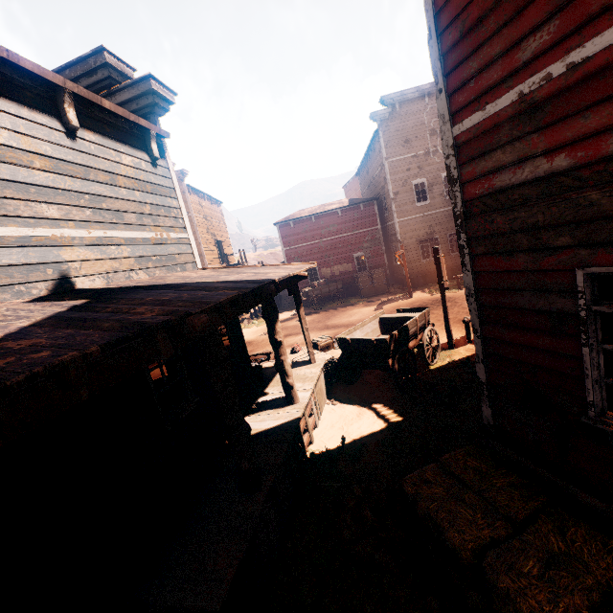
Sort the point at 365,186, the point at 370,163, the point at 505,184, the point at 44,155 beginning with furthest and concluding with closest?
the point at 365,186
the point at 370,163
the point at 44,155
the point at 505,184

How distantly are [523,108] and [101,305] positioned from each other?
14.8 ft

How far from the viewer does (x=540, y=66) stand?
262 cm

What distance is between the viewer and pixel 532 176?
9.56 feet

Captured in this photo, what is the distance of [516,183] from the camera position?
306 centimetres

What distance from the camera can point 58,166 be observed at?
4.27 metres

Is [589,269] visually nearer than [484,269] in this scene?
Yes

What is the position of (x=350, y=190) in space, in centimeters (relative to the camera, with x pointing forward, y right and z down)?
(4691, 667, -1781)

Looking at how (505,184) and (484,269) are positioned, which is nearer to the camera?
(505,184)

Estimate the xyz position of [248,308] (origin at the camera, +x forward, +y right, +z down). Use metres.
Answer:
(4.45, -0.84, 0.03)

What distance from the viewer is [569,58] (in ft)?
7.94

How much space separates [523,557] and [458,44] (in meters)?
5.12

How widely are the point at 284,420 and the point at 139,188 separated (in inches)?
204

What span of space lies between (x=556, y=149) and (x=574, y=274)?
3.65 ft

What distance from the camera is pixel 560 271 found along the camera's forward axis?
2910 mm

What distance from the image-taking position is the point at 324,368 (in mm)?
9031

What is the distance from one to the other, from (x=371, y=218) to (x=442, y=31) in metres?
21.5

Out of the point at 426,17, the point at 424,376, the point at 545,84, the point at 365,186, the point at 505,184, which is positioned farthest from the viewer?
the point at 365,186

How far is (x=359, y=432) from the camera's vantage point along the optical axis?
6.79m

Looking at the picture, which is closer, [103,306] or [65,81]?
[103,306]

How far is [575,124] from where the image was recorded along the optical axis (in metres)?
2.51

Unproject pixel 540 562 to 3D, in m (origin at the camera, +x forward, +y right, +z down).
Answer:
(2.71, 2.07, 2.26)

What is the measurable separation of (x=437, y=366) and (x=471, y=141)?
7.03 meters
